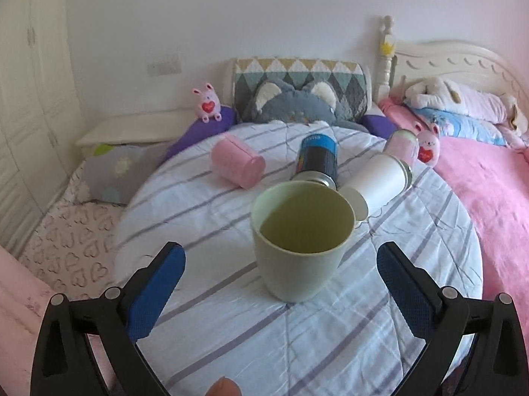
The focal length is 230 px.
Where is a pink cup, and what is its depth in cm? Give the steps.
Position in the image: (237, 162)
Edges: (213, 146), (260, 180)
Apparent size = sqrt((260 - 213)**2 + (180 - 146)**2) = 58 px
Actual size ~ 8.9 cm
Distance from the camera = focal length * actual size / apparent size = 230 * 8.9 / 58 = 35.3 cm
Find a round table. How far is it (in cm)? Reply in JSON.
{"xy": [322, 335], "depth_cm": 17.5}
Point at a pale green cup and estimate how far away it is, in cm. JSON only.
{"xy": [299, 242], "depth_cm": 22.2}
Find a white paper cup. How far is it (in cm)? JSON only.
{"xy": [378, 182], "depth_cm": 28.3}
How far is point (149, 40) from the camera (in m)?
1.11
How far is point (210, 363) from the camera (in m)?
0.15
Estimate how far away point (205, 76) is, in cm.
125.8
